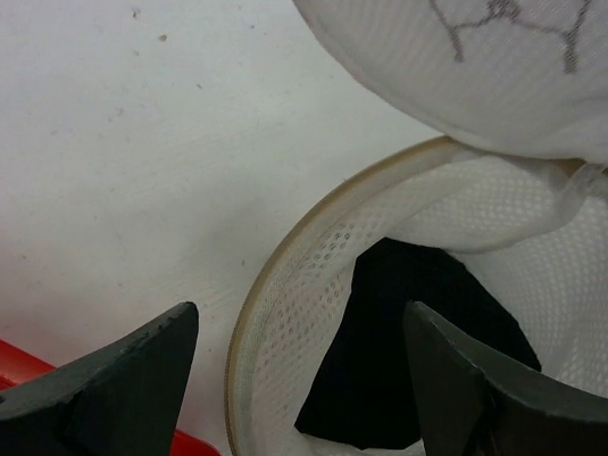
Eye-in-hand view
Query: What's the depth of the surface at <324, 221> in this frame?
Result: approx. 18.6 cm
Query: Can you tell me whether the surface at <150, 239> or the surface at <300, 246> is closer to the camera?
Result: the surface at <300, 246>
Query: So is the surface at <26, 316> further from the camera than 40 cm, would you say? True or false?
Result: false
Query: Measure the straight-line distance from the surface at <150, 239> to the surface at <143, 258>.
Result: approx. 1.3 cm
